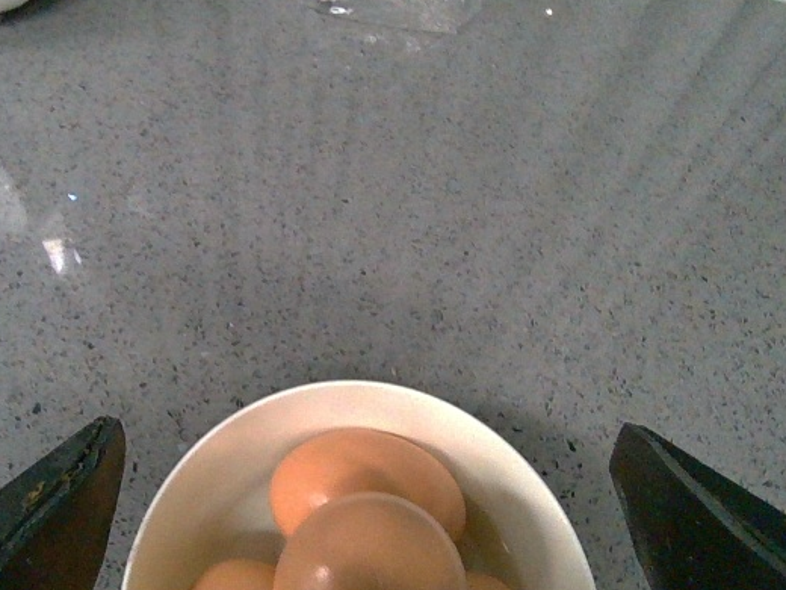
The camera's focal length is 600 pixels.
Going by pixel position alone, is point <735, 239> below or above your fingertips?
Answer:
above
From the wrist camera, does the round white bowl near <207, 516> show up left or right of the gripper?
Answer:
left
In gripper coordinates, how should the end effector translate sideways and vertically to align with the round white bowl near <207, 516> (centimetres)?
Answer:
left: 3.6, then down: 6.3
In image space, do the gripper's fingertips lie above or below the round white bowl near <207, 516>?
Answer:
above
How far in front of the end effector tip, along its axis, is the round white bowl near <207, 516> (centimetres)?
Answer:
3.8
